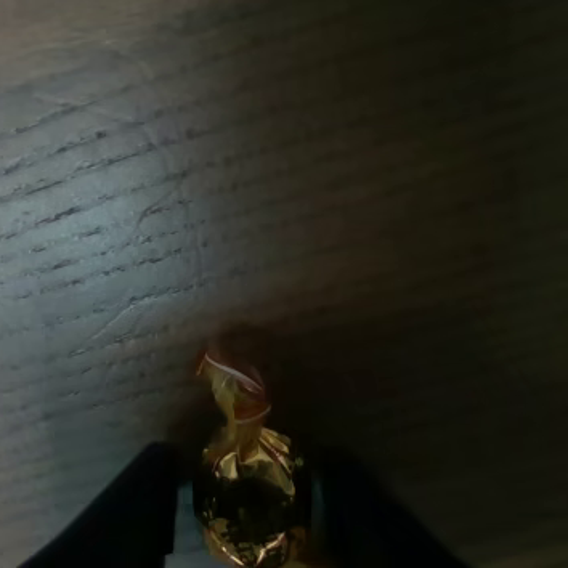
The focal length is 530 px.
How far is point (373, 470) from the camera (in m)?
0.104
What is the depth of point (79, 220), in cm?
9.1
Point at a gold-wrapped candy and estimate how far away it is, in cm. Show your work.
Pixel: (251, 485)
Edges: (204, 453), (297, 453)
Size in the image = 297 - 204 = 93 px
Real size ≈ 1.6 cm
Depth = focal length × real size / size in the image = 530 × 1.6 / 93 = 9.1 cm
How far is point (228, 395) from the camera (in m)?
0.084
